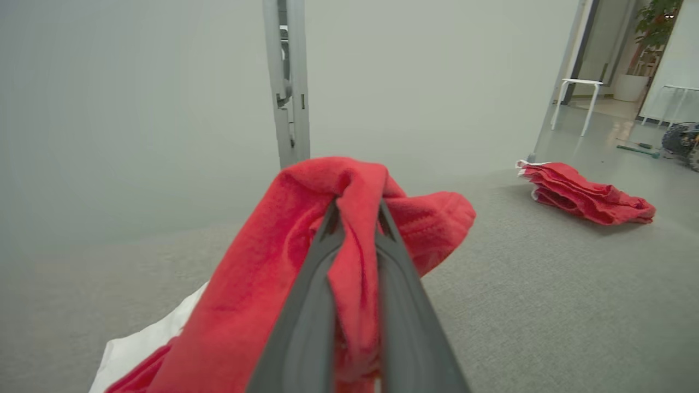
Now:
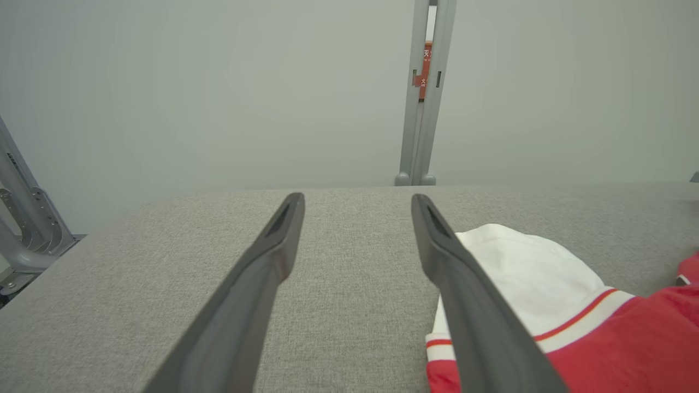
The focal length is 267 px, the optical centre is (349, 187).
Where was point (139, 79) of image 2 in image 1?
out of view
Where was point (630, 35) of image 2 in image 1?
[455, 55]
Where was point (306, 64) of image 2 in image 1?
[154, 92]
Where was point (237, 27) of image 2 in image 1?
[59, 56]
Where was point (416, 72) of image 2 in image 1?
[279, 95]
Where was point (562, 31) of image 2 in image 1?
[401, 54]
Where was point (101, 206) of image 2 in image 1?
out of view
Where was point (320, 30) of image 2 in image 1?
[165, 57]
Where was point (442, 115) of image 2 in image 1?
[313, 135]
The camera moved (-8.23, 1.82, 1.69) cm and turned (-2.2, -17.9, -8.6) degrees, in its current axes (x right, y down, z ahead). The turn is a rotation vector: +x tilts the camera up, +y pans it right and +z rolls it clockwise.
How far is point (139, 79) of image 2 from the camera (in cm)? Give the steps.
Match in image 1: out of view, so can't triangulate
Depth ≈ 58.0 cm
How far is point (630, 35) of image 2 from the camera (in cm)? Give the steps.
Match in image 1: (455, 55)
Lens distortion: too large to triangulate
Depth ≈ 56.6 cm
